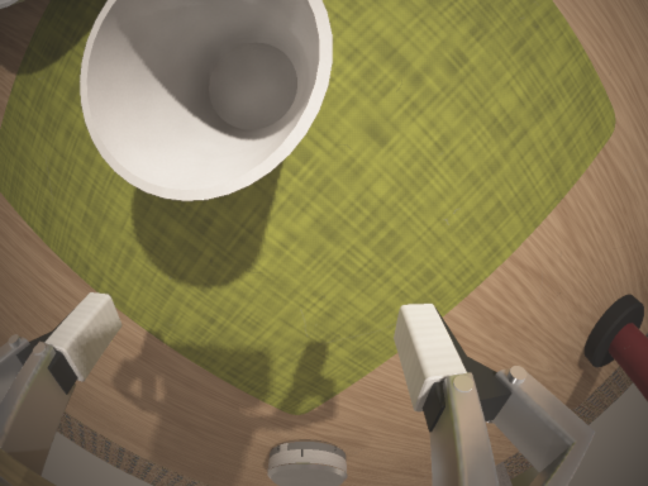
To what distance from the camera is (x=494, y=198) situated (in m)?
0.159

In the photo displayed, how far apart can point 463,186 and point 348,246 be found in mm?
75

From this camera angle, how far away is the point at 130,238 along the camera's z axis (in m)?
0.167

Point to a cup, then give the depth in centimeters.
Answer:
(203,89), 12.4 centimeters

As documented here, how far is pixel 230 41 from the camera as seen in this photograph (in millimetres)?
112

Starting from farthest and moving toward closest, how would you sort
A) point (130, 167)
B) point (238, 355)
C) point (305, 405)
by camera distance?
point (305, 405) → point (238, 355) → point (130, 167)

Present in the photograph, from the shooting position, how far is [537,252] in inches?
6.89

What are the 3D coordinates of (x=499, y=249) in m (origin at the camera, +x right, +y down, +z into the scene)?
(0.115, 0.005, 0.173)

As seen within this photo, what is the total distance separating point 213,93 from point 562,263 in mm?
261

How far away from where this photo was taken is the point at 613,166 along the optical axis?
14.6 cm

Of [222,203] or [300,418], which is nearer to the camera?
[222,203]

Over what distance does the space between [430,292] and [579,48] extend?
0.652 feet

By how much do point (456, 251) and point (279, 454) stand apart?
257 mm

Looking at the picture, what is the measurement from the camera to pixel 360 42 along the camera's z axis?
12.5 cm

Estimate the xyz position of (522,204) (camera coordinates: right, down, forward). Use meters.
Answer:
(0.125, -0.024, 0.160)

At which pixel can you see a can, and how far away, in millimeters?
(306, 463), 233 millimeters

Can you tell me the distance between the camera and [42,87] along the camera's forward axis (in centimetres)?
11.9

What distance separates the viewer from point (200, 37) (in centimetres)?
9.6

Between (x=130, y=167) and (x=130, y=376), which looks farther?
(x=130, y=376)
